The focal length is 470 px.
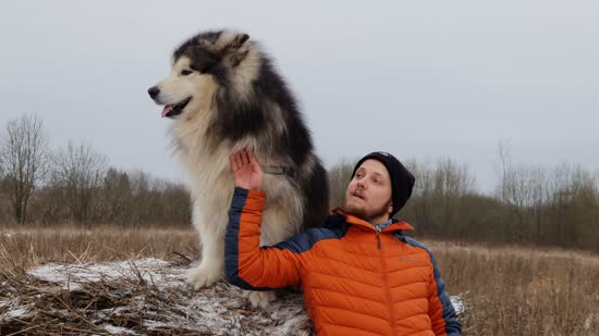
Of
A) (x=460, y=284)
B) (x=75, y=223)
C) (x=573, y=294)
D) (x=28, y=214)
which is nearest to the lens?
(x=573, y=294)

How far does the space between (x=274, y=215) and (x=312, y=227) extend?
0.31 meters

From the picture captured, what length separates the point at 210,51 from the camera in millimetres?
2835

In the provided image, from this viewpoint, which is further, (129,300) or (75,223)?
(75,223)

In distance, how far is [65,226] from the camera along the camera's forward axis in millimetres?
14717

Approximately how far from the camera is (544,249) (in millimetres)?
21989

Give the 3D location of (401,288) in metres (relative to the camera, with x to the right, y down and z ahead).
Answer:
(0.54, 0.64, 2.52)

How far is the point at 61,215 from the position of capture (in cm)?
2183

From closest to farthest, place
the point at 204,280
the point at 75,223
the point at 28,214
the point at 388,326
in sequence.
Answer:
the point at 388,326 < the point at 204,280 < the point at 75,223 < the point at 28,214

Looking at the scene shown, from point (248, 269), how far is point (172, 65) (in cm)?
139

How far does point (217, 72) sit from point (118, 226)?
1684cm

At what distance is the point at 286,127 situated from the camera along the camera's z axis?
2826 mm

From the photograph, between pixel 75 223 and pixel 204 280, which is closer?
pixel 204 280

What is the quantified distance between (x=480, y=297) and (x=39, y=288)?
6.22 metres

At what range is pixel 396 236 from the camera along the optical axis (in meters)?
2.78

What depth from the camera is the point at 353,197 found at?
2.80 metres

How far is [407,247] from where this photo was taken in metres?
2.74

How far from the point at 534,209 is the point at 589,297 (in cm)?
2280

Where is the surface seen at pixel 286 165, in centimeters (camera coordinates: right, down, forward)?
(-7, -1, 278)

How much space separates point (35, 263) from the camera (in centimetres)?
340

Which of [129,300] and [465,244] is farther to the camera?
[465,244]

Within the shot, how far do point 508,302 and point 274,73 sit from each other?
20.2 feet

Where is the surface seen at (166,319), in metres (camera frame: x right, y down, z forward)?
(-0.74, 0.84, 2.63)
